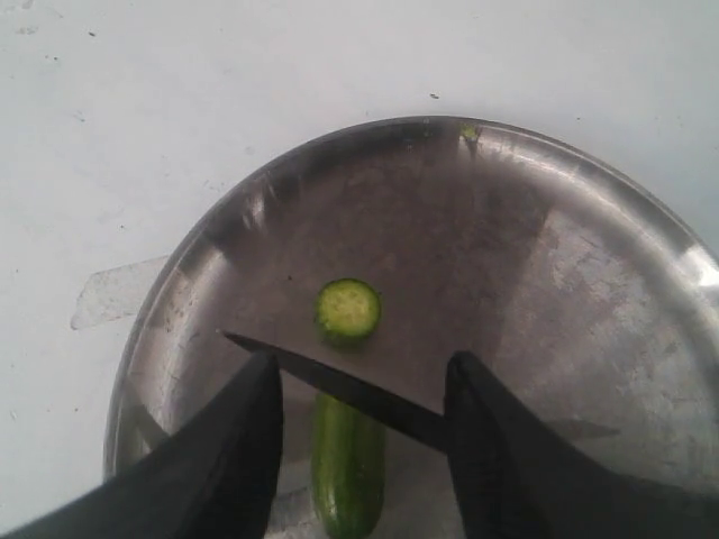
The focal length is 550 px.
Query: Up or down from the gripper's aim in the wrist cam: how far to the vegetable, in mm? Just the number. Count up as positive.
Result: -55
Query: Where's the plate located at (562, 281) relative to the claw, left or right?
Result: right
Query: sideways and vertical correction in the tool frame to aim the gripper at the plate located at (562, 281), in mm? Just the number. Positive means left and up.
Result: -87, -28
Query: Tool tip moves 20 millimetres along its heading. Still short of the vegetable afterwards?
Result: yep
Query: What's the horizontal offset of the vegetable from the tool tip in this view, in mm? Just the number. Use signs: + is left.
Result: 4
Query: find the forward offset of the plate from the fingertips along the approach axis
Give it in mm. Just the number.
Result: 119
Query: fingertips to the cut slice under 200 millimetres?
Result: yep
